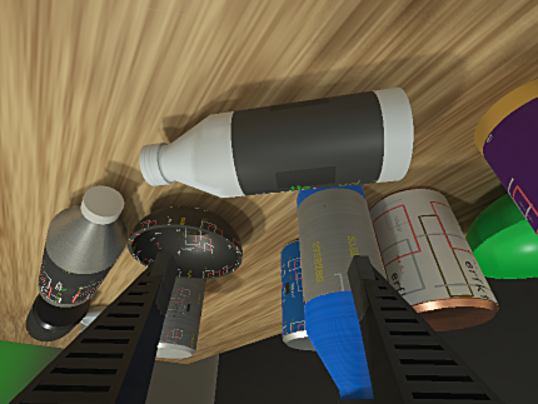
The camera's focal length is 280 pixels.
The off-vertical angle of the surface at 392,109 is 20°.
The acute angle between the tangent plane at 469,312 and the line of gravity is 89°.
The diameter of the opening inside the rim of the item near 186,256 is 10.6 cm.
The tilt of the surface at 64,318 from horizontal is 90°.
